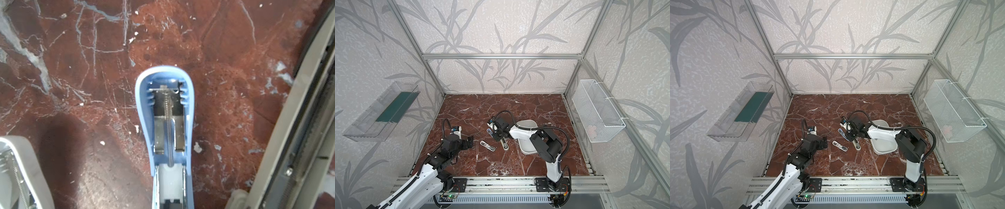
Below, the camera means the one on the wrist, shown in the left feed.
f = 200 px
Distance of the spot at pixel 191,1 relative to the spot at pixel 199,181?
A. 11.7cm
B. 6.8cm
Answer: A. 11.7cm
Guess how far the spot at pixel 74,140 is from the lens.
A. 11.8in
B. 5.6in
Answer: B. 5.6in
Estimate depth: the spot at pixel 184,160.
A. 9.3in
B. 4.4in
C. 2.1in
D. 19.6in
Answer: B. 4.4in
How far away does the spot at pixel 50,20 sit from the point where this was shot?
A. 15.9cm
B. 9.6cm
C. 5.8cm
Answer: A. 15.9cm
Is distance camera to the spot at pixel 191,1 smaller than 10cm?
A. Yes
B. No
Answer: B. No
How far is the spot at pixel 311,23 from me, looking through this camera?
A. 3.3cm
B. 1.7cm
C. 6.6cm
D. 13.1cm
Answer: D. 13.1cm
